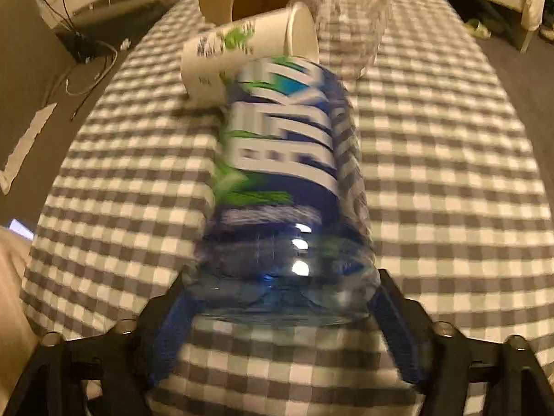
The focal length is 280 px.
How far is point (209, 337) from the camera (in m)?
0.124
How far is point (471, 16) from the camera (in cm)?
108.2
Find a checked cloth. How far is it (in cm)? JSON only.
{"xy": [464, 235], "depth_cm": 13.3}
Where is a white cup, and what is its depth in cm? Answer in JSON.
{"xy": [213, 57], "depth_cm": 15.2}
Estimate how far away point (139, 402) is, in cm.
4.5
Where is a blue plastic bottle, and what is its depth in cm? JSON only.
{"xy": [284, 250], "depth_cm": 7.9}
